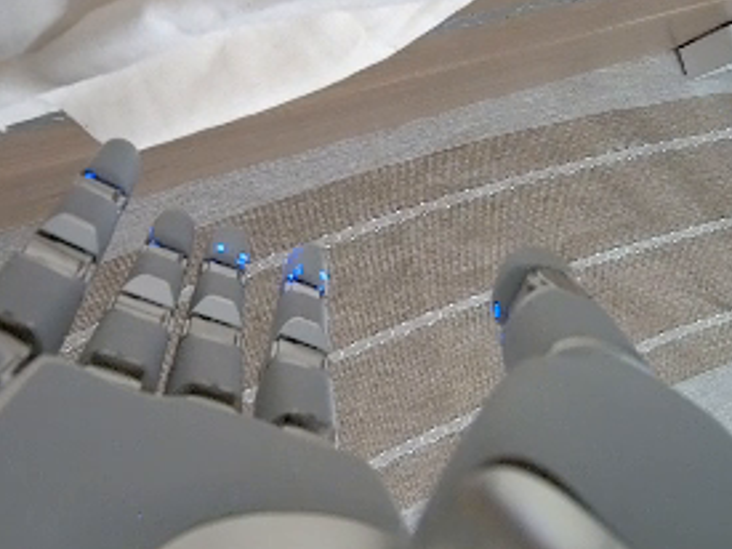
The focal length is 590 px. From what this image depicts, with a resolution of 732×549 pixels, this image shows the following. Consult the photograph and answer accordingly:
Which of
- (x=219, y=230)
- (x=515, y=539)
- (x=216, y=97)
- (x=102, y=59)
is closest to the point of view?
(x=515, y=539)

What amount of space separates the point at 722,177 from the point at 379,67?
620 millimetres

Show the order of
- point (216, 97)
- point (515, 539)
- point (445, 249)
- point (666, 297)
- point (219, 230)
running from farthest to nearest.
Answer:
point (666, 297) > point (445, 249) > point (219, 230) > point (216, 97) > point (515, 539)

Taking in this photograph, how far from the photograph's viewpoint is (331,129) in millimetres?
554

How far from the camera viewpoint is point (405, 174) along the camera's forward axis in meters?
0.659

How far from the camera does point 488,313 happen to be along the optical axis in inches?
27.03

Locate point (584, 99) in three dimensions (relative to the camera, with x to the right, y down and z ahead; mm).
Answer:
(260, -199, 767)

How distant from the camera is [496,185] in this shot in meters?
0.705

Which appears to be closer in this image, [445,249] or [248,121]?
[248,121]

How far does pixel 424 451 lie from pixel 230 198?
318 mm

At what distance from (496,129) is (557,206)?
11.3 centimetres

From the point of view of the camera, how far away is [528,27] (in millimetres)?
462

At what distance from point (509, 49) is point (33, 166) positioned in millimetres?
381

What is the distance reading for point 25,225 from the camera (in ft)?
1.583

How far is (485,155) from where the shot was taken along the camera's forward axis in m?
0.703

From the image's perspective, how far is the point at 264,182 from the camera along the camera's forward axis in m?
0.594

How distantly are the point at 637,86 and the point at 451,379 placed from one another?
0.434 metres

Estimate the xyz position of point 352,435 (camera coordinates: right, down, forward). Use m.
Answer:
(-0.018, 0.151, 0.611)

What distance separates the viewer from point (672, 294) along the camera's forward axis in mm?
794

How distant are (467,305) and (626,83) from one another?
353 mm

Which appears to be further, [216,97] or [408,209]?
[408,209]

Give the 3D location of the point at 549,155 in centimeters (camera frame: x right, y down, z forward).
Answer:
(21.2, -13.1, 73.9)

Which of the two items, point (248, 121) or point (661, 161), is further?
point (661, 161)
